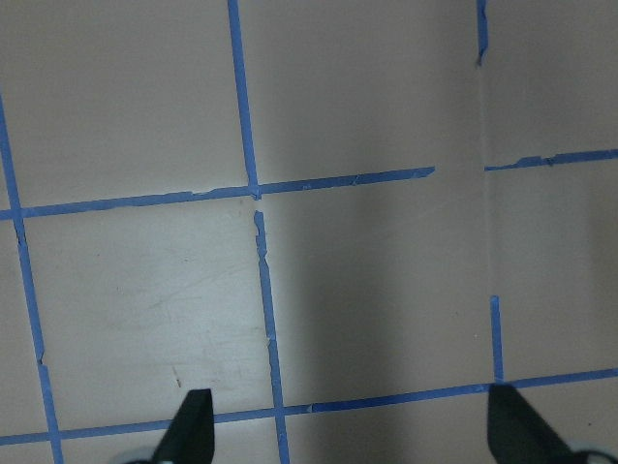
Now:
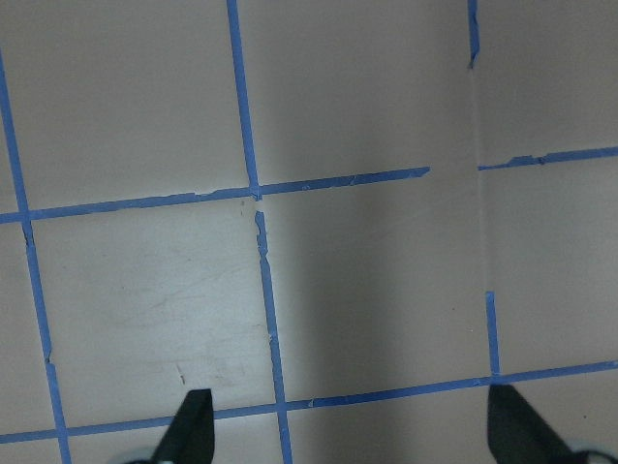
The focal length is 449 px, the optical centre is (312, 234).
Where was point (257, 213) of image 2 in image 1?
[256, 213]
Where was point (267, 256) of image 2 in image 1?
[266, 257]
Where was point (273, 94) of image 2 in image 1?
[274, 90]
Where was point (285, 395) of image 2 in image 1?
[283, 400]
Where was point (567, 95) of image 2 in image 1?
[577, 94]
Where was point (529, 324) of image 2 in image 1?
[534, 330]
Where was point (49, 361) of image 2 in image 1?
[42, 363]
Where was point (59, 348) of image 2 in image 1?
[52, 349]
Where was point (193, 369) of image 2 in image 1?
[189, 372]
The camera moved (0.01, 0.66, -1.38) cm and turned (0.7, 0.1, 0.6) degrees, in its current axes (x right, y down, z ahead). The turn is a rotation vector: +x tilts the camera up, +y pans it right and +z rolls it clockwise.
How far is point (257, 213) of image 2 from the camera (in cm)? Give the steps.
In image 1: (256, 213)
Lens distortion: small
With the camera's turn undone = (256, 213) rotated by (-0.7, -0.1, -0.6) degrees = (255, 219)
Parallax in y = 219 − 213 = 6 px, too small to triangulate
Depth by eye ≈ 47.2 cm
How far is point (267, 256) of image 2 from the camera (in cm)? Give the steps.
In image 1: (266, 257)
Lens distortion: small
With the camera's turn undone = (266, 257) rotated by (-0.7, -0.1, -0.6) degrees = (265, 263)
Parallax in y = 263 − 256 = 7 px, too small to triangulate
Depth by eye ≈ 47.7 cm
